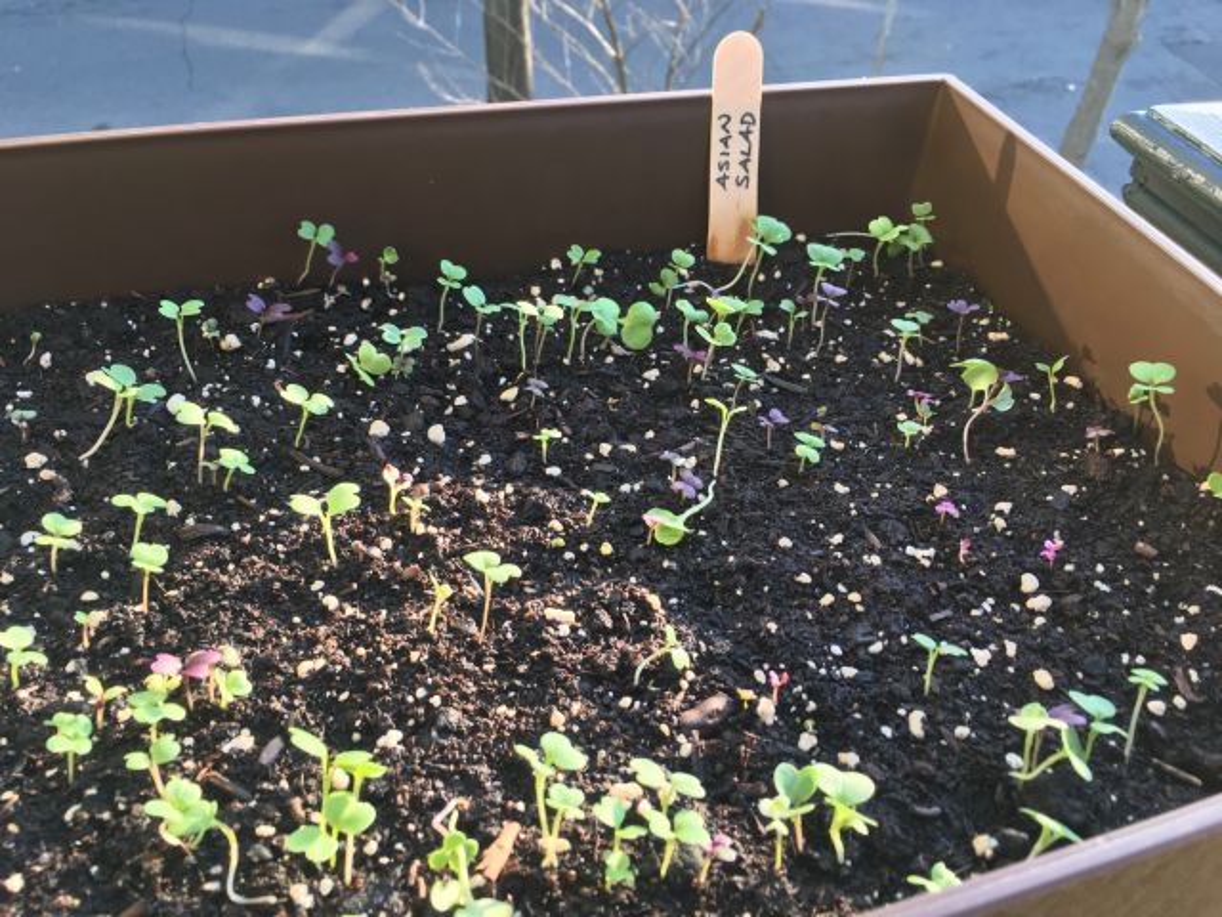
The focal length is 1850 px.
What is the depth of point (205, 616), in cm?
54.4
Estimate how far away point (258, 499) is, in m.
0.583
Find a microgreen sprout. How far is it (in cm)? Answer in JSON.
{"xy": [545, 795], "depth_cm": 50.2}
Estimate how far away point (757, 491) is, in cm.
59.4
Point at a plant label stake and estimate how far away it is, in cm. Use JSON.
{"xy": [734, 146], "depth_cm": 66.5}
